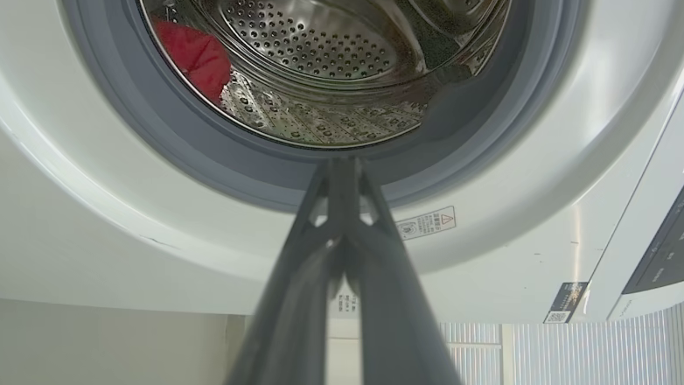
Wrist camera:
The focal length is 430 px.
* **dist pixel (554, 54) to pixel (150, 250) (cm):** 37.6
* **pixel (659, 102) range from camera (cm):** 28.1
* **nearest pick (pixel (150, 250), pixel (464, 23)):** pixel (150, 250)
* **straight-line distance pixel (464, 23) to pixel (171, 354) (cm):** 109.8
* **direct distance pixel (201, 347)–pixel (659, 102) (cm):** 140.2
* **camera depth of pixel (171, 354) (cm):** 119.3
